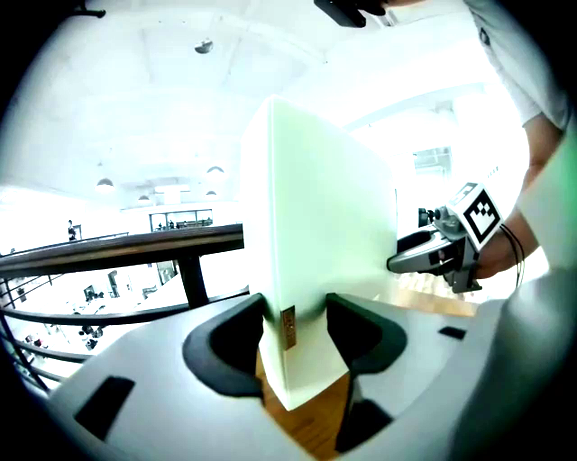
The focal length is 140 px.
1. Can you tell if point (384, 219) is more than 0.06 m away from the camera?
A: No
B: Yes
B
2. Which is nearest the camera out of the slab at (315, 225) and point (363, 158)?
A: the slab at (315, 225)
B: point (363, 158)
A
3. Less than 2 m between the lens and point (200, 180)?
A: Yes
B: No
B
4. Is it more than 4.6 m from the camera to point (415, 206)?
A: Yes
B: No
B
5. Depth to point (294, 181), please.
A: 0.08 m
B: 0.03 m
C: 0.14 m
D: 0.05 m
A
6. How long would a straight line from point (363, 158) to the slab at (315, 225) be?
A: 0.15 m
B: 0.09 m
B
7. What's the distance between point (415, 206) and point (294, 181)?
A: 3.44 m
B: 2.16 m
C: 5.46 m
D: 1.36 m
A
